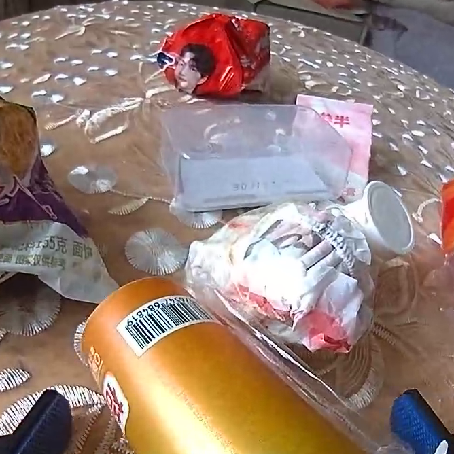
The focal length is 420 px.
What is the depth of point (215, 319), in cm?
10.5
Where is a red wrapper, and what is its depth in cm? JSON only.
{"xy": [220, 54], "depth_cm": 24.1}
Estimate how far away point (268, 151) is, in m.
0.23
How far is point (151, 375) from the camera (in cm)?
9.2
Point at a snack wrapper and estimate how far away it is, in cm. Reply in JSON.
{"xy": [288, 268], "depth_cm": 10.4}
